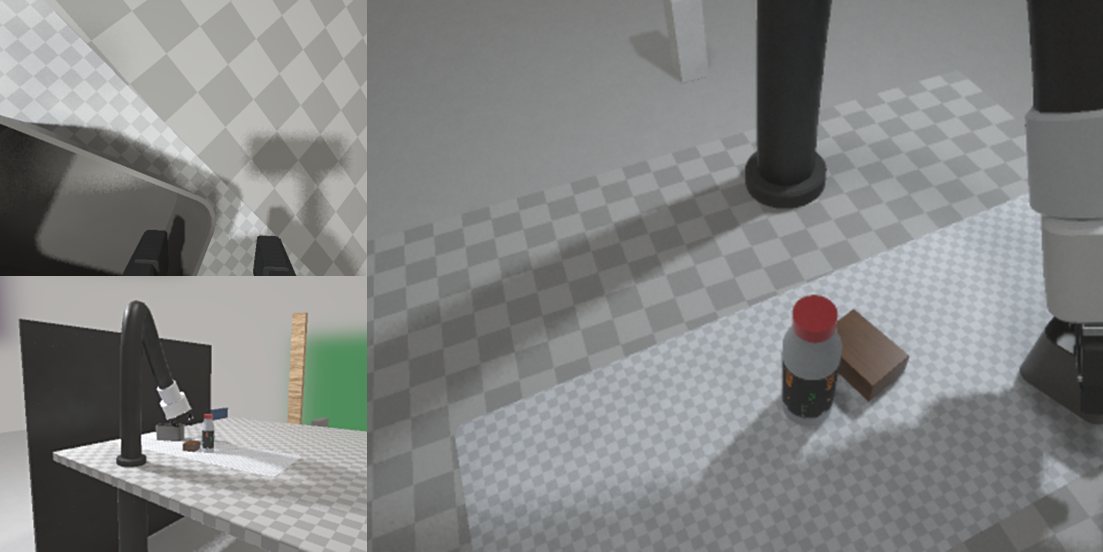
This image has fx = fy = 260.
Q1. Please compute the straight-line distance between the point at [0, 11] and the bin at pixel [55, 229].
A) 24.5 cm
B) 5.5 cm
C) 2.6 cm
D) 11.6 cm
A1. D) 11.6 cm

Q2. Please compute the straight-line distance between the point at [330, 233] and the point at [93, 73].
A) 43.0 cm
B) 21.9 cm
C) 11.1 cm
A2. B) 21.9 cm

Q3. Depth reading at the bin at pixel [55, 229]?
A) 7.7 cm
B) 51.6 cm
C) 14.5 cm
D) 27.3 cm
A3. C) 14.5 cm

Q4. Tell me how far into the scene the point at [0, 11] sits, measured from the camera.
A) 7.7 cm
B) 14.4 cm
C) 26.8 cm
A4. B) 14.4 cm

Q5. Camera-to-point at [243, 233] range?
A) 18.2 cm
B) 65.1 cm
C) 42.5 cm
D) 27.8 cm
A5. A) 18.2 cm

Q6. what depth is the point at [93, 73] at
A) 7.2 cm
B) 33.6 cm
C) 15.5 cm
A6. C) 15.5 cm

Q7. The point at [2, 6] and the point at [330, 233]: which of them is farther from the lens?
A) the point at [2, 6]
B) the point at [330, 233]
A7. B) the point at [330, 233]

